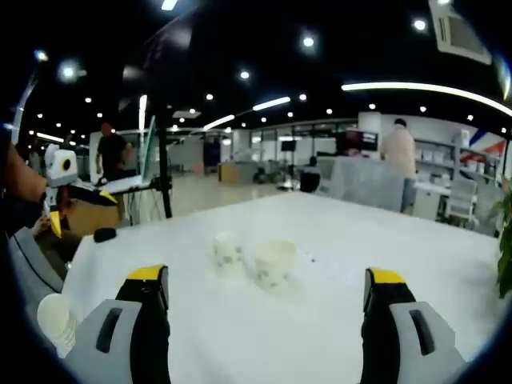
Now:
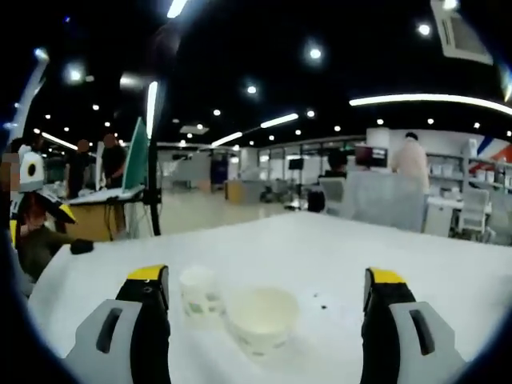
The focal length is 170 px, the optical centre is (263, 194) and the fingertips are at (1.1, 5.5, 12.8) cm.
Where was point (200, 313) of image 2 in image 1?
[230, 262]
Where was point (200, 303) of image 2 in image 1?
[230, 255]
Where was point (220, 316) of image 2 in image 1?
[242, 266]
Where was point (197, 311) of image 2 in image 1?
[228, 261]
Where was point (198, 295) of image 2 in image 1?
[228, 250]
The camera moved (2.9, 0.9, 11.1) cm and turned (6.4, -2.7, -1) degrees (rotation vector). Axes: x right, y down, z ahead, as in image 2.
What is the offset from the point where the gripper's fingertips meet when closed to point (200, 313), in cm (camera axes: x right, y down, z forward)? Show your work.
In image 1: (230, 262)
Lens distortion: too large to triangulate
Depth by eye ≈ 16.6 cm
Right of the camera ≈ -8.1 cm
Down from the camera ≈ 15.1 cm
From the fingertips = (right, down, depth) − fingertips = (-8.1, 15.1, 16.6) − (1.1, 5.5, 12.8) = (-9.2, 9.6, 3.8) cm
Between the fingers? no
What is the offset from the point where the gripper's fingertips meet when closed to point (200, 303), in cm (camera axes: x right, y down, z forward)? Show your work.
In image 1: (230, 255)
Lens distortion: too large to triangulate
Depth by eye ≈ 16.3 cm
Right of the camera ≈ -7.6 cm
Down from the camera ≈ 13.1 cm
From the fingertips = (right, down, depth) − fingertips = (-7.6, 13.1, 16.3) − (1.1, 5.5, 12.8) = (-8.7, 7.6, 3.5) cm
Between the fingers? no
